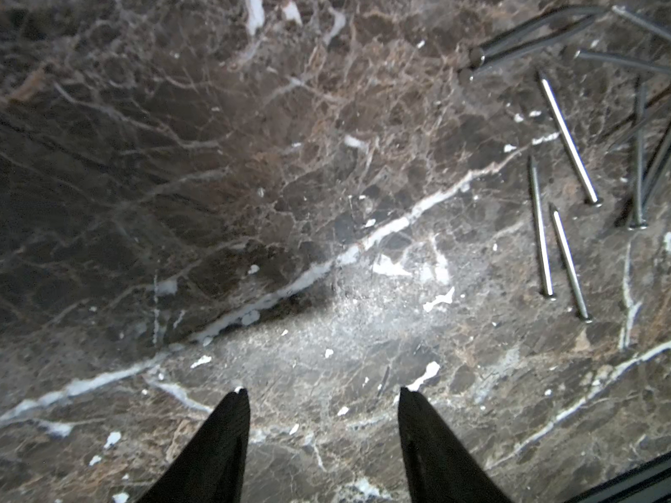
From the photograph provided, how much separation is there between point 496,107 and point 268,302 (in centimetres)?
13.3

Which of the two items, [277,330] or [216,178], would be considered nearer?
[216,178]

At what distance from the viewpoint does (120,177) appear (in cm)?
9.9

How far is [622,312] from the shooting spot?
18.7 centimetres

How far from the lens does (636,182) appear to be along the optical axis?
15.9 cm

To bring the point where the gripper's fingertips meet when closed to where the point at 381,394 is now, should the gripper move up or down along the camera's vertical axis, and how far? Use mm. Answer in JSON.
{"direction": "down", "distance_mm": 23}

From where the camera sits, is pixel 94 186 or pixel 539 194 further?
pixel 539 194

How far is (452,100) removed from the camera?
0.125 m

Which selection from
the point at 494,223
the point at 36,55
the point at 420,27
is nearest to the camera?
the point at 36,55

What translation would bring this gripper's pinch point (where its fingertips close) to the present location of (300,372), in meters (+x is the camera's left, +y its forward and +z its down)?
(0.013, 0.041, 0.006)

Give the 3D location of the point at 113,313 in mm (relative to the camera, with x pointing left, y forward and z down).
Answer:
(88, 109, 23)

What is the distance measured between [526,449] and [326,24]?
0.258m

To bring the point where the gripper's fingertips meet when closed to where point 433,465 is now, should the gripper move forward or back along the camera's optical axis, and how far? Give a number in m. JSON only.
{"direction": "back", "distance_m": 0.022}

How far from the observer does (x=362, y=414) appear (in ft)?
0.501

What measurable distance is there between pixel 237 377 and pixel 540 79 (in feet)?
0.623

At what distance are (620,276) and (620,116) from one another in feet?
0.288

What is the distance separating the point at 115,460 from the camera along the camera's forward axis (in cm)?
12.4

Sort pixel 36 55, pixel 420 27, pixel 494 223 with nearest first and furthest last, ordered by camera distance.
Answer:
pixel 36 55, pixel 420 27, pixel 494 223

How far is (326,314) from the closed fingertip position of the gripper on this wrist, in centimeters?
4.2

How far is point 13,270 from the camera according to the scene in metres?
0.097

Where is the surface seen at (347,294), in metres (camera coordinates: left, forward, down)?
(-0.005, 0.134, 0.019)

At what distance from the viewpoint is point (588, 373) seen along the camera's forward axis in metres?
0.192

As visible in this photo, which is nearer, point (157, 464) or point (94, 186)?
point (94, 186)

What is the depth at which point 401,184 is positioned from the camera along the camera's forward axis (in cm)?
12.8

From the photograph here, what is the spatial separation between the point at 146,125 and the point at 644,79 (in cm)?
23.4

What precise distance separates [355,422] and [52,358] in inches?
5.41

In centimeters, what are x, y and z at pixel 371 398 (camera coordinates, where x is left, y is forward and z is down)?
(-1.8, 15.2, 7.2)
